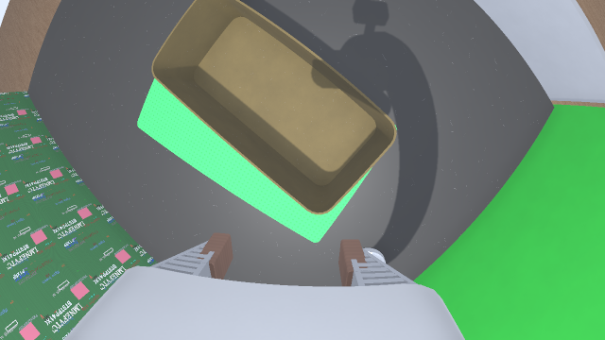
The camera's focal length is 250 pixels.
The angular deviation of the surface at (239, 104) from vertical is 90°.
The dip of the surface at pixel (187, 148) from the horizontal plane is 0°.
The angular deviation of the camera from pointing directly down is 14°.
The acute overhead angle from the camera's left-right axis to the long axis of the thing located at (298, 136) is 40°.
